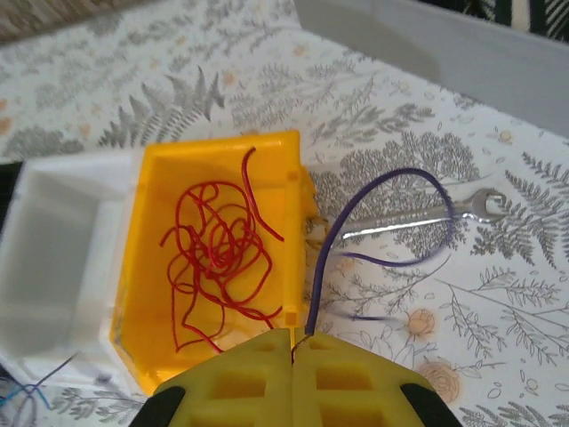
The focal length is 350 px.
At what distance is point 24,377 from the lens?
10.72 inches

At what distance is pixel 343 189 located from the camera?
0.29m

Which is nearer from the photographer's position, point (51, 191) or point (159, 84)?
point (51, 191)

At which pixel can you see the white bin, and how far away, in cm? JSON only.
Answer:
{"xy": [62, 173], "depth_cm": 29.6}

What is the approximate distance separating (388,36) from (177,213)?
0.23 metres

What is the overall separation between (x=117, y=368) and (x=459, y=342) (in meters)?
0.23

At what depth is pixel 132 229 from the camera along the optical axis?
24.2 centimetres

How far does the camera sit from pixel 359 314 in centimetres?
26.0

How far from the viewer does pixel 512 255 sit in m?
0.24

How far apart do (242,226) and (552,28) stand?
0.26 m

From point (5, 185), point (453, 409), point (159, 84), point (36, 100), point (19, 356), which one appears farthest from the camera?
point (36, 100)

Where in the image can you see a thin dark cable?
(318, 262)

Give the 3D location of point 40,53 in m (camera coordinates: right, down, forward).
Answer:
(-0.341, -0.220, 0.475)

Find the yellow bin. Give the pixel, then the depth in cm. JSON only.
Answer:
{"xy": [210, 148], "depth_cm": 25.1}

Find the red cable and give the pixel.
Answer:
(218, 240)

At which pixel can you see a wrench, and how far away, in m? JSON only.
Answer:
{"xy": [480, 205], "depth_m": 0.260}

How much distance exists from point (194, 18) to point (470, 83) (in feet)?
1.05

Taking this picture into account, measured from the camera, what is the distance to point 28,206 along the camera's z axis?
0.28 meters

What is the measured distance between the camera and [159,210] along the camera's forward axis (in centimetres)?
26.1

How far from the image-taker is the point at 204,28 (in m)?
0.40

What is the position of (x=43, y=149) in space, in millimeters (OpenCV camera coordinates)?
(-292, -76, 411)

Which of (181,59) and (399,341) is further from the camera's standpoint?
(181,59)
